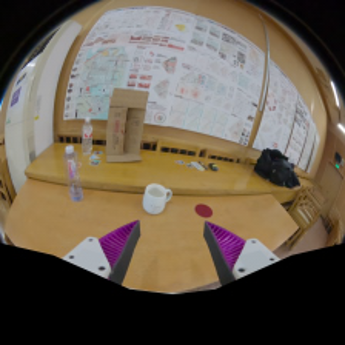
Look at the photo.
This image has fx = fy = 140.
<question>check: width of the white mug seen at <156, 197> < 0.066 m?
[A] Yes
[B] No</question>
<answer>[B] No</answer>
<question>How far is the small red round coaster seen at <204, 209> from me, looking through this camera?
[A] 0.405 m
[B] 0.268 m
[C] 0.614 m</question>
<answer>[C] 0.614 m</answer>
<question>What's the distance between the wooden table seen at <93, 216> and the small bottle seen at <88, 142>?
[A] 0.236 m
[B] 0.471 m
[C] 0.941 m
[D] 0.118 m</question>
<answer>[B] 0.471 m</answer>
<question>Between the small bottle seen at <88, 142> and the white mug seen at <156, 197>, which is nearer the lens?
[A] the white mug
[B] the small bottle</question>
<answer>[A] the white mug</answer>
